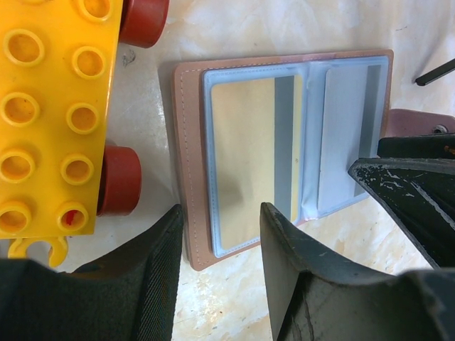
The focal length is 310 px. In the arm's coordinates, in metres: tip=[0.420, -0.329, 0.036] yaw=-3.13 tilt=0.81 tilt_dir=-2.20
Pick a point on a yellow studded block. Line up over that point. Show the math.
Yellow studded block: at (53, 35)
Where the gripper would land: (213, 204)
Gap right in the picture: about -0.066 m
Gap up in the picture: about 0.071 m
Picture right, in the arm's axes = (cos(yaw), sin(yaw)) = (cos(-3.13), sin(-3.13)) = (-1.000, -0.012)
Picture up, in the arm's axes = (-sin(yaw), cos(yaw)) = (0.012, -1.000)
Move = gap right * picture right + gap up * picture up = -0.066 * (-1.000, -0.012) + 0.071 * (0.012, -1.000) = (0.067, -0.070) m
Goal = tip + move = (0.420, -0.329) + (0.067, -0.070) = (0.487, -0.399) m
Length of the move = sqrt(0.067^2 + (-0.070)^2) = 0.097 m
Lined up before moving (within 0.02 m)? 0.097 >= 0.02, so no
